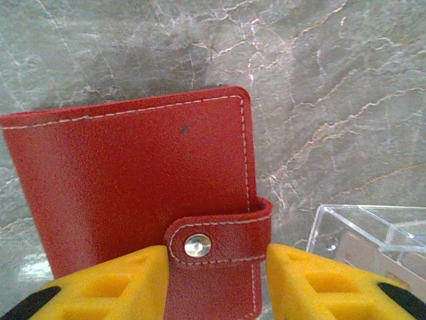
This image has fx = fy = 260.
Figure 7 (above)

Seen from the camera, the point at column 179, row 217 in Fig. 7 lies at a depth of 89 mm.
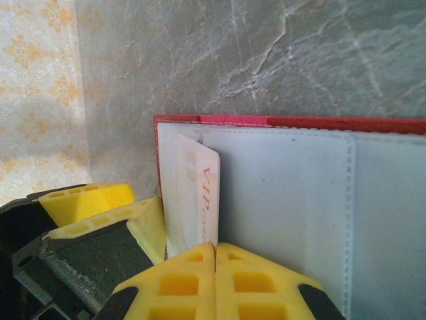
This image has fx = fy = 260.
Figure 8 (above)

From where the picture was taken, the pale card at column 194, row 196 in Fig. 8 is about 114 mm away.
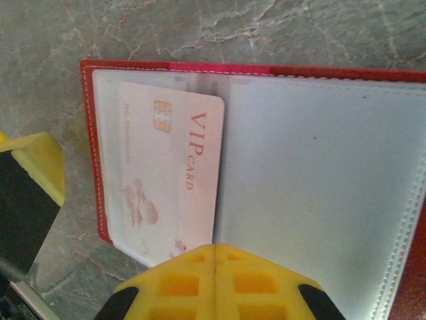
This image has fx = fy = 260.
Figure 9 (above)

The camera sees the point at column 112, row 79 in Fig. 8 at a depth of 277 mm.
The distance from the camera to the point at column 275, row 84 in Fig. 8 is 80 mm.
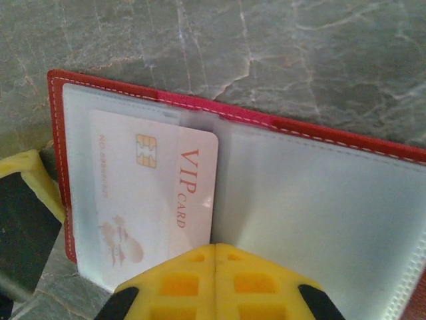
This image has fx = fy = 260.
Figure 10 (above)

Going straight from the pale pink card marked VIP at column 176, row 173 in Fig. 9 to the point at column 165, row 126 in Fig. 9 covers 21 mm.
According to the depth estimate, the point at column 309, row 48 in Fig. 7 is 97 mm from the camera.
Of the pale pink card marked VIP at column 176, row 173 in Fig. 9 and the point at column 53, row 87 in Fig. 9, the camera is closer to the pale pink card marked VIP at column 176, row 173 in Fig. 9.
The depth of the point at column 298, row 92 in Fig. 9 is 79 mm.
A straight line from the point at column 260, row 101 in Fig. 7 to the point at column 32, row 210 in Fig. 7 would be 86 mm long.
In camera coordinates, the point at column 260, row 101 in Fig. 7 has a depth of 99 mm.
